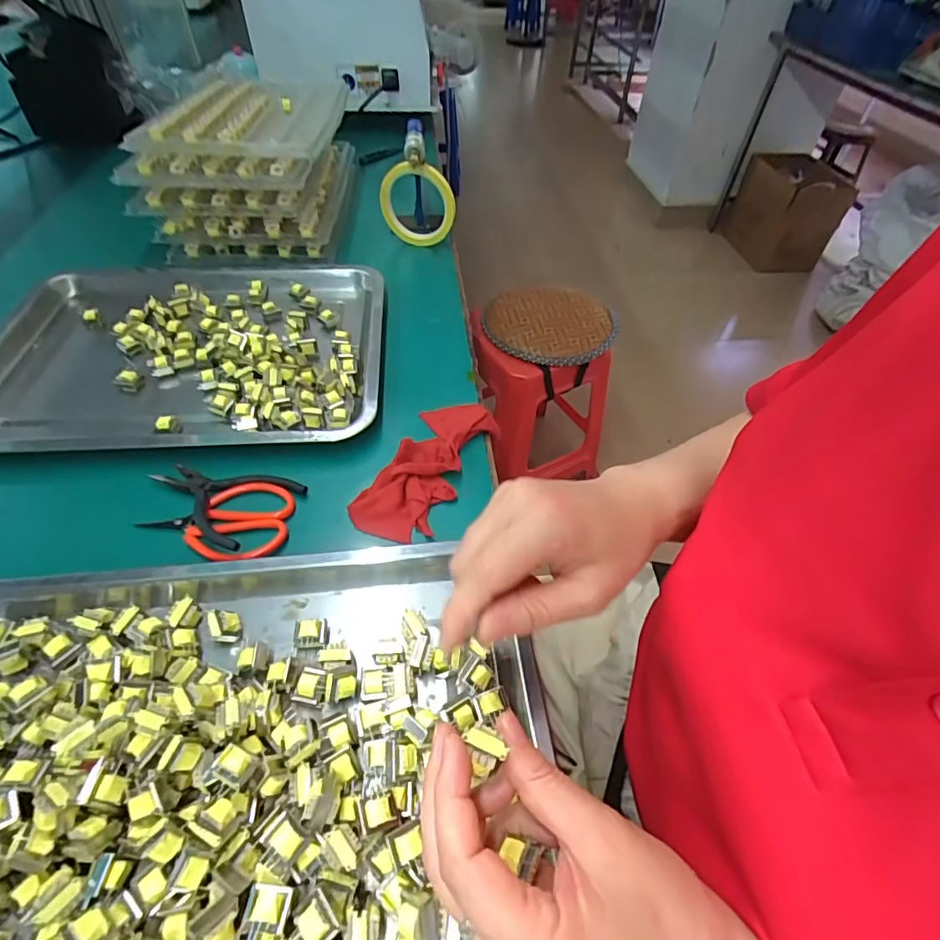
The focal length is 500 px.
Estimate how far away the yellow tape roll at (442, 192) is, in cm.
65.1
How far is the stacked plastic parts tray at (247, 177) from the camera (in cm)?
68.7
